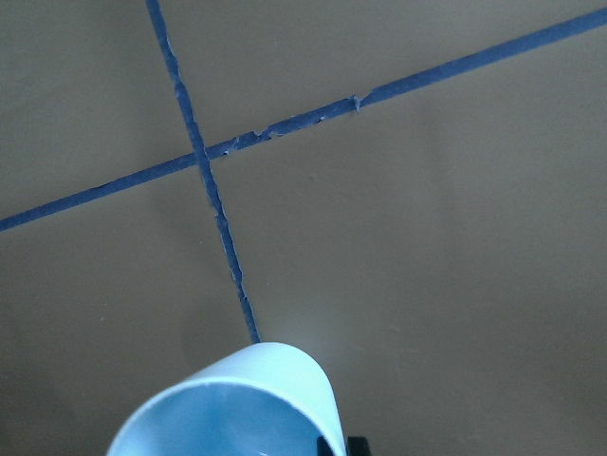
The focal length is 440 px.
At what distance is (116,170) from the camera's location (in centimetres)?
36.1

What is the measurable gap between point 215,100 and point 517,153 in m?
0.218

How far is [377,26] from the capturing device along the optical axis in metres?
0.300

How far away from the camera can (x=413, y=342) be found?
320 mm

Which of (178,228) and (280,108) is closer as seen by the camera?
(280,108)

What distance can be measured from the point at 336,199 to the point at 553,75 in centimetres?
16.1

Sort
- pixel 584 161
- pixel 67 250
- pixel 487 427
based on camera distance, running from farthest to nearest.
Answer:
pixel 67 250 > pixel 487 427 > pixel 584 161

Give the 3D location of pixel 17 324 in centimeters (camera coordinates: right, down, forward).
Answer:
(-26.6, 9.1, 40.5)

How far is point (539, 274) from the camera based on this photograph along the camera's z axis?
0.295 m

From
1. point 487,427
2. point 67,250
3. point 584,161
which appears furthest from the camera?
point 67,250

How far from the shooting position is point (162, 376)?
0.375 m

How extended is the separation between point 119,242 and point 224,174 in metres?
0.112

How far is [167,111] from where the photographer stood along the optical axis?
1.129 ft

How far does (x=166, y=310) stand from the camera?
36.6 cm

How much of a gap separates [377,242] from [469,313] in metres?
0.080

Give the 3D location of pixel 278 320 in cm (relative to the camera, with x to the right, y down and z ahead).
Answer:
(-2.1, 7.4, 34.3)

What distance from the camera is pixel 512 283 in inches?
11.80

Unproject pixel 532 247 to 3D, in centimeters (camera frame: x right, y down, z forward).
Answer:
(15.3, 1.4, 29.4)

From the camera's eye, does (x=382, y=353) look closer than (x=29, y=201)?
Yes

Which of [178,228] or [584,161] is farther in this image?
[178,228]

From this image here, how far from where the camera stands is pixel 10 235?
395 mm

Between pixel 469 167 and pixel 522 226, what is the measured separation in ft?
0.173

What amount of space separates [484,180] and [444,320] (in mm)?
102
